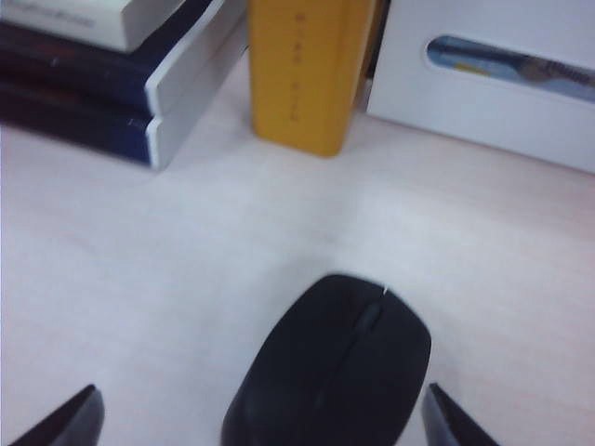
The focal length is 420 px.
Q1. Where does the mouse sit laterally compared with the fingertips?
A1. right by 0.020 m

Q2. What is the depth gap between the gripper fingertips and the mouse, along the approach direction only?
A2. about 0.043 m

